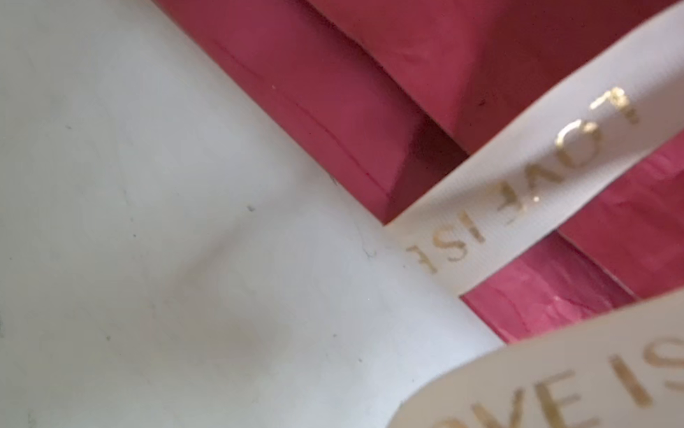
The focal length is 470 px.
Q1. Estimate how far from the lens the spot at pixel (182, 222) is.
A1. 15.9 cm

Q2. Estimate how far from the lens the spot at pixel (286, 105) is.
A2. 14.9 cm

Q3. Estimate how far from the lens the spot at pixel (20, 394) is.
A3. 17.3 cm

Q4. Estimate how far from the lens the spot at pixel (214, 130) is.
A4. 15.6 cm

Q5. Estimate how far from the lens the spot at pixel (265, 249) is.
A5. 15.4 cm

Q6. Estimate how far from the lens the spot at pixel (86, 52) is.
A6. 16.3 cm

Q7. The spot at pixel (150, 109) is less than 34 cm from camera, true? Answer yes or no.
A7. yes

